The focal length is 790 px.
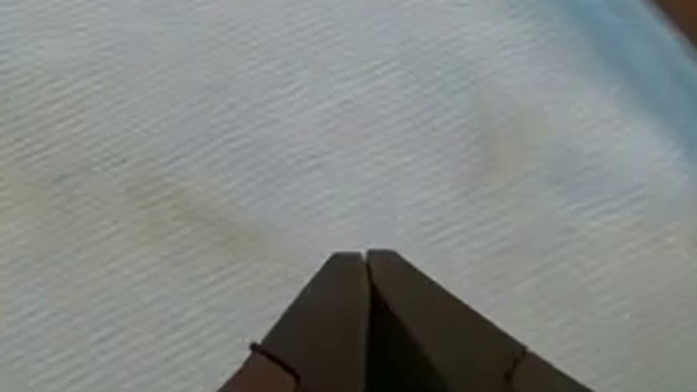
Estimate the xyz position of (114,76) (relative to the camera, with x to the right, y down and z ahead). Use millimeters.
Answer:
(-47, -24, 154)

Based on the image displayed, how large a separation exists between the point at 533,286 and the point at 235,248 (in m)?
0.055

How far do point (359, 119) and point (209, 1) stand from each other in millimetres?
41

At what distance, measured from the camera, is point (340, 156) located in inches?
6.03

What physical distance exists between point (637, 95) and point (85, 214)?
0.112 meters

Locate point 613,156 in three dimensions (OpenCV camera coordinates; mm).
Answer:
(52, -8, 159)

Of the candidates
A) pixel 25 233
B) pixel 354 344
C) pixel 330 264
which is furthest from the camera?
pixel 25 233

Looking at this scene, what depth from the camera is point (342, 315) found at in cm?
8.3

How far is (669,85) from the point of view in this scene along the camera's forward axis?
166 mm

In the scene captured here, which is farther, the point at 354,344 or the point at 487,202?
the point at 487,202

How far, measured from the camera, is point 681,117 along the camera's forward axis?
16.4cm

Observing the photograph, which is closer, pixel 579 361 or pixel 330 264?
pixel 330 264

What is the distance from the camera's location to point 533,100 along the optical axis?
162mm

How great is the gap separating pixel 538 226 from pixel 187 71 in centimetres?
7.5

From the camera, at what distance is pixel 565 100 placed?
0.162m

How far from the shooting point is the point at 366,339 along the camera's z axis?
80mm

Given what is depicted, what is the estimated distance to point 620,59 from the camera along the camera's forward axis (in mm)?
167

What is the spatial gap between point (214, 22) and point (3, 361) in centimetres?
7.7

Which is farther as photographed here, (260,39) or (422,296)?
(260,39)

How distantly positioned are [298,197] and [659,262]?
6.8 centimetres

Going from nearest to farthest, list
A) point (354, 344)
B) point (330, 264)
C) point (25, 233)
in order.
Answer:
point (354, 344)
point (330, 264)
point (25, 233)

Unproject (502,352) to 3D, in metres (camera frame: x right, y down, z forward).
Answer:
(0.014, 0.014, 0.076)

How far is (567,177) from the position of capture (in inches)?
6.16
